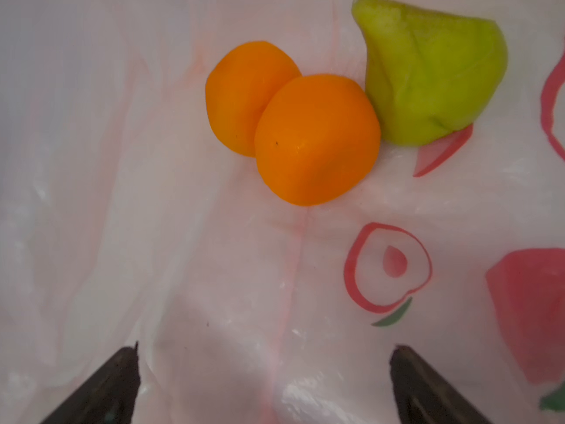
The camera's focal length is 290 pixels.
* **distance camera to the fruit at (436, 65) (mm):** 147
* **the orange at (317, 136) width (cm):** 7
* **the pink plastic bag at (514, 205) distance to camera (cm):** 15
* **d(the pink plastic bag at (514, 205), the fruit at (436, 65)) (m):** 0.08
